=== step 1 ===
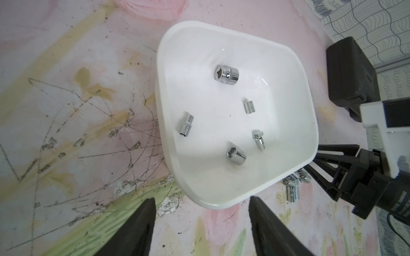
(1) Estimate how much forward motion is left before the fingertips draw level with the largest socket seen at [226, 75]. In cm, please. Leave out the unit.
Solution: 15.8
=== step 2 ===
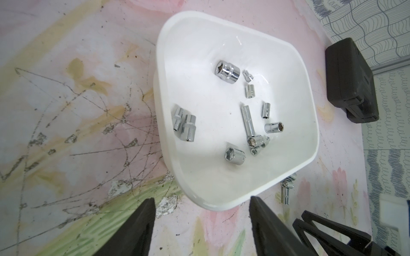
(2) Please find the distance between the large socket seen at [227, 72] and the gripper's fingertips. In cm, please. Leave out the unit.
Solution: 16.7
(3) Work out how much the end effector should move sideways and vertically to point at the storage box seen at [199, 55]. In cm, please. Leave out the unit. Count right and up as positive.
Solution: (-0.3, +8.0)
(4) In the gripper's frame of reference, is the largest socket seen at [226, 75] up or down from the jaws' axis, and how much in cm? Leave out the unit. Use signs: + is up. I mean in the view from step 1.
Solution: +5.4
